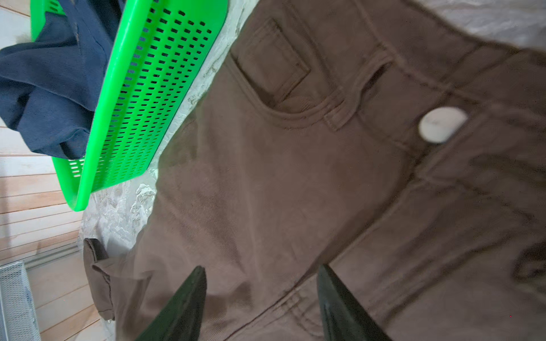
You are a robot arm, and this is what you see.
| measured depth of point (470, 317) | 111 mm |
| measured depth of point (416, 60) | 117 mm |
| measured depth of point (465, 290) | 111 mm |
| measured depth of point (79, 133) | 260 mm |
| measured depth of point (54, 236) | 652 mm |
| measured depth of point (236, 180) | 190 mm |
